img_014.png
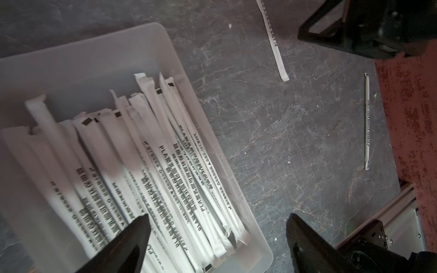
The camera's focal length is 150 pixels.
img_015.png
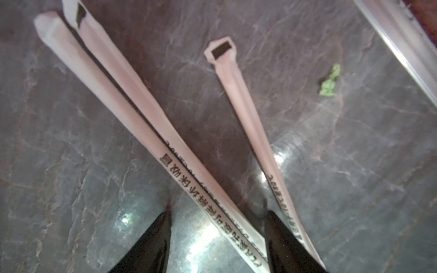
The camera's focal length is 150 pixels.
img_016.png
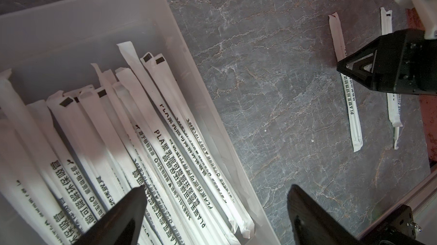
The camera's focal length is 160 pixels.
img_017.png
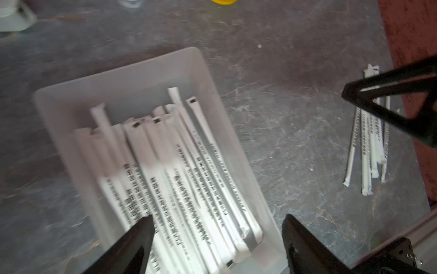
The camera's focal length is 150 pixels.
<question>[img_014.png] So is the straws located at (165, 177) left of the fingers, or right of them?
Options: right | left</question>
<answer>left</answer>
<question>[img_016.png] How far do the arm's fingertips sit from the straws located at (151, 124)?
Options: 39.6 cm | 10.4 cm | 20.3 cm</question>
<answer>10.4 cm</answer>
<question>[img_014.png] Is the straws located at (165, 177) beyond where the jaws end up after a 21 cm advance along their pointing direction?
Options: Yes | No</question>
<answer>No</answer>
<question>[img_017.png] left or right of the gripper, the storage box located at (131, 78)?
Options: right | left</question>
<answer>left</answer>
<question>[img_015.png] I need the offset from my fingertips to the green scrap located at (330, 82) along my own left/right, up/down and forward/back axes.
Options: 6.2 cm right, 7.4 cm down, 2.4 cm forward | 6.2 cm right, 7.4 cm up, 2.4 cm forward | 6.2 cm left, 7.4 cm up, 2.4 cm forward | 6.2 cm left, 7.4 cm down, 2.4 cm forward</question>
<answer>6.2 cm right, 7.4 cm up, 2.4 cm forward</answer>
